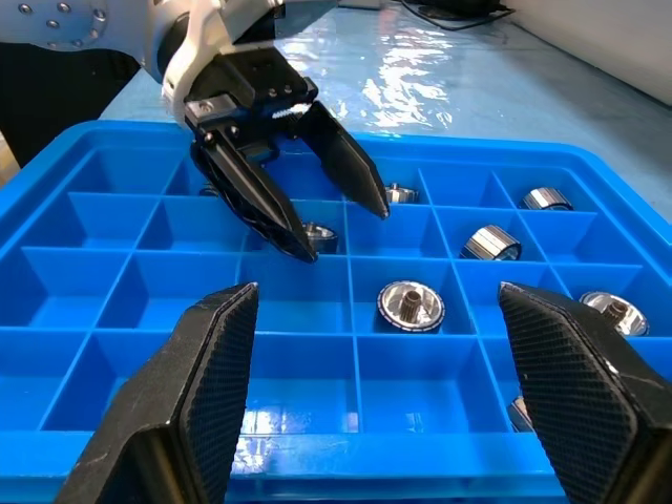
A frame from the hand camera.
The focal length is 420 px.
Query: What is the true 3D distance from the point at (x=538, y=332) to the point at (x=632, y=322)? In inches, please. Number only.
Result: 6.0
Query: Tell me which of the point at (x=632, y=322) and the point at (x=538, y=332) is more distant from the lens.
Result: point at (x=632, y=322)
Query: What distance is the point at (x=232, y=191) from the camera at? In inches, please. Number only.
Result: 7.5
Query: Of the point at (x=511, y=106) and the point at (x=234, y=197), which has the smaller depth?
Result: point at (x=234, y=197)
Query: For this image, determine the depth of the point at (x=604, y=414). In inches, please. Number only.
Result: 2.6
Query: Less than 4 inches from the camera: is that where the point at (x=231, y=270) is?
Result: no
